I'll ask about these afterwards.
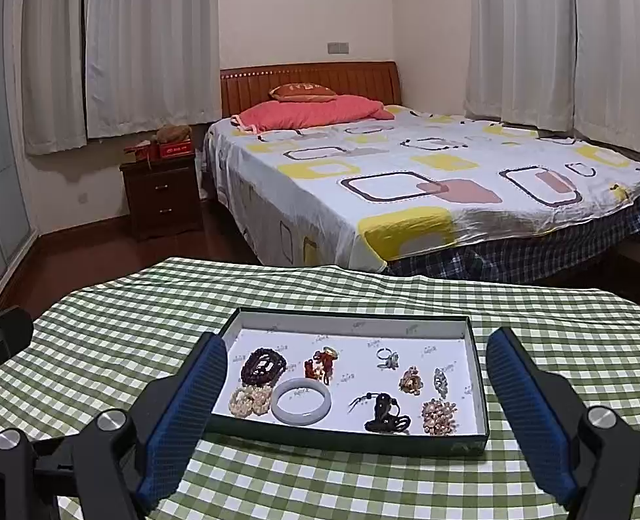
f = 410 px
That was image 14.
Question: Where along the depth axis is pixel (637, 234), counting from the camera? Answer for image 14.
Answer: 132.0 cm

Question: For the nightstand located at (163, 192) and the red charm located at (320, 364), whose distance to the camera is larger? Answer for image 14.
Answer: the nightstand

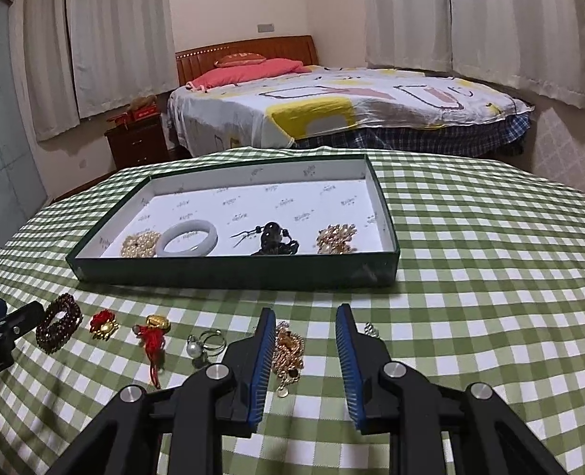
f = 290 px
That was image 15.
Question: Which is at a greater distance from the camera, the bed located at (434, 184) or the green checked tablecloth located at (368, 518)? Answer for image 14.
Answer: the bed

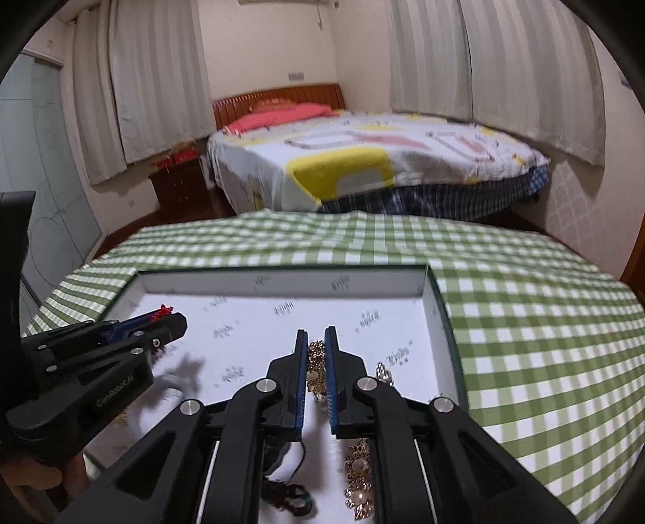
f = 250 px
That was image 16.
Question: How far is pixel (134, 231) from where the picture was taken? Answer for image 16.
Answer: 189.8 cm

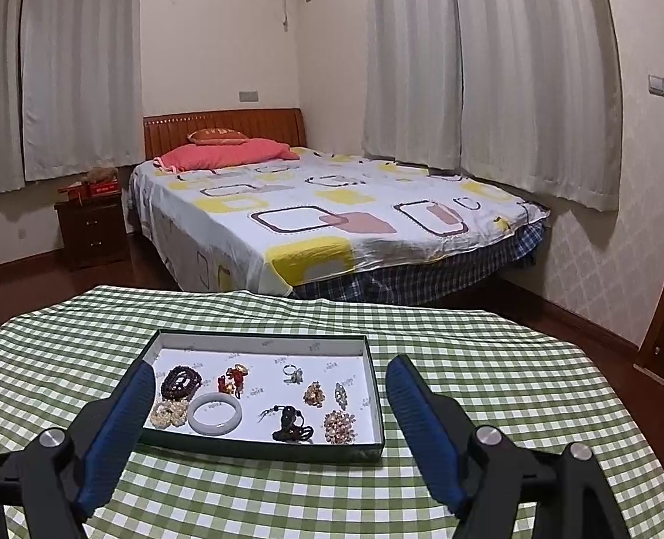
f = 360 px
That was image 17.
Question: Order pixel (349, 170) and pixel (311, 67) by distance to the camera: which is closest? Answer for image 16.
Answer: pixel (349, 170)

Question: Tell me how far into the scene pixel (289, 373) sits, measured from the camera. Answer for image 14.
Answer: 49.9 cm

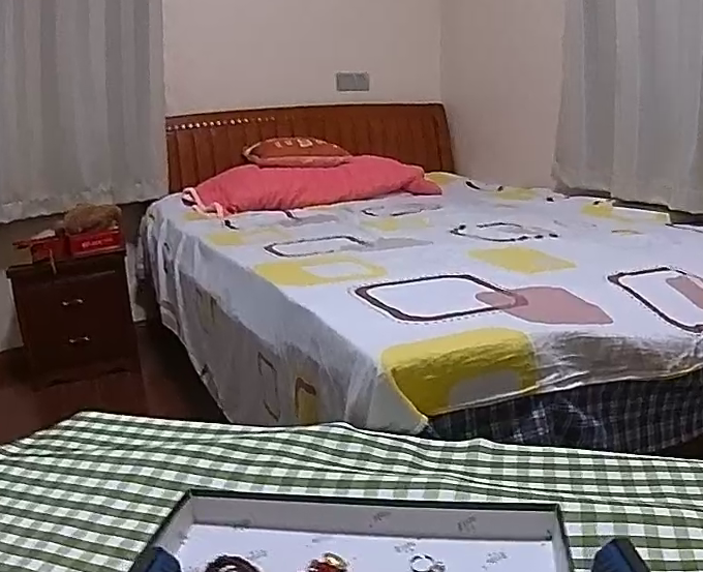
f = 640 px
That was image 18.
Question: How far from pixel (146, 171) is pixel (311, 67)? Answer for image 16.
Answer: 200.2 cm

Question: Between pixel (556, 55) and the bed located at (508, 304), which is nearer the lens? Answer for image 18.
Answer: the bed located at (508, 304)

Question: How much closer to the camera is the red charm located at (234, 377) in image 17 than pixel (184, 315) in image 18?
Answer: 139.3 cm

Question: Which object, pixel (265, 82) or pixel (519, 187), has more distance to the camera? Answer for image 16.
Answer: pixel (265, 82)

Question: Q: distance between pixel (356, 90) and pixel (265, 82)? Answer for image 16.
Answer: 93.1 cm

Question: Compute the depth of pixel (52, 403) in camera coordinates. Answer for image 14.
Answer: 43.7 cm

